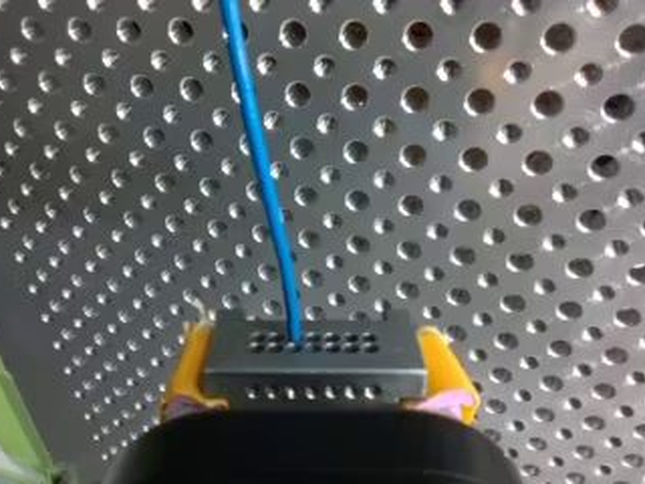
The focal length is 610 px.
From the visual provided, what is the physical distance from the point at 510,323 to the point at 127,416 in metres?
0.23

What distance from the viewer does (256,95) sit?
215 mm

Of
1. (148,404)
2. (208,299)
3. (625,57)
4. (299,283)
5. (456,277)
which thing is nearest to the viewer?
(625,57)

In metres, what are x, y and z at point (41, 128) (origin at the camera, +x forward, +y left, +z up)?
(0.247, 0.115, 0.047)

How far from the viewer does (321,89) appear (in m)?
0.21

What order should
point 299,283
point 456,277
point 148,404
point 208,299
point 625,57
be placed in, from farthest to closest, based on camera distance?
point 148,404
point 208,299
point 299,283
point 456,277
point 625,57

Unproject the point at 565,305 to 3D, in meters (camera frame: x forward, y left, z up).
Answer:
(0.234, -0.092, -0.024)

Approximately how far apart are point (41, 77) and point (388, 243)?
148 mm

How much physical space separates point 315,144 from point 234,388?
0.436 feet

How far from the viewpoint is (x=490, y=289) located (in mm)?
237

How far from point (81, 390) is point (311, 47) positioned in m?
0.26

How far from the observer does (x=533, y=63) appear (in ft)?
0.61

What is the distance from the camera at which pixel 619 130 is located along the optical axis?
0.627 feet

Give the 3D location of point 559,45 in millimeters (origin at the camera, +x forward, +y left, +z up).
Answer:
(182, -69, 57)

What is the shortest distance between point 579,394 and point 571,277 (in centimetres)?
6.1

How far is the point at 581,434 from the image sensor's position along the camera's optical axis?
26.8 centimetres

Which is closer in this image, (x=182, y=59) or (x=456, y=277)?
(x=182, y=59)

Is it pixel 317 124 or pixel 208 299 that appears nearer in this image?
pixel 317 124

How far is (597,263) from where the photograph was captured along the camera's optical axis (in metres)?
0.22

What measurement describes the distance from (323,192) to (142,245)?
0.306 feet

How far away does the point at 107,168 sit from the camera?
0.822ft

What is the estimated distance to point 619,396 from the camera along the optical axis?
0.823 feet
